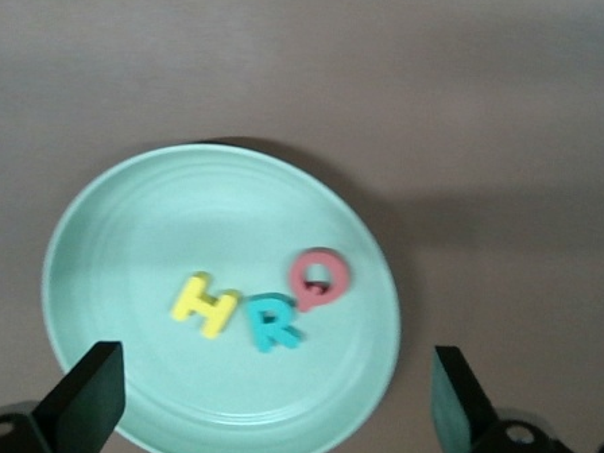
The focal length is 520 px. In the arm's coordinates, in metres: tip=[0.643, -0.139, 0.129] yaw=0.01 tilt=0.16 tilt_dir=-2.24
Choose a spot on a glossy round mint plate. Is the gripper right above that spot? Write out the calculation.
Glossy round mint plate: at (104, 235)
Spot straight below the gripper: (316, 237)
Offset right in the picture ≈ -0.122 m
Offset up in the picture ≈ -0.001 m
Picture right, in the arm's axes = (cos(yaw), sin(yaw)) = (cos(0.01), sin(0.01)) = (1.000, 0.010)
Picture up, in the arm's axes = (-sin(yaw), cos(yaw)) = (-0.010, 1.000)
Move = offset right × picture right + offset up × picture up = -0.122 × (1.000, 0.010) + (-0.001) × (-0.010, 1.000) = (-0.122, -0.002) m
New position = tip + move = (0.643, -0.139) + (-0.122, -0.002) = (0.521, -0.141) m
Length of the move = √((-0.122)² + (-0.002)²) = 0.122 m
Lined up (within 0.02 m)? 0.122 ≥ 0.02, so no
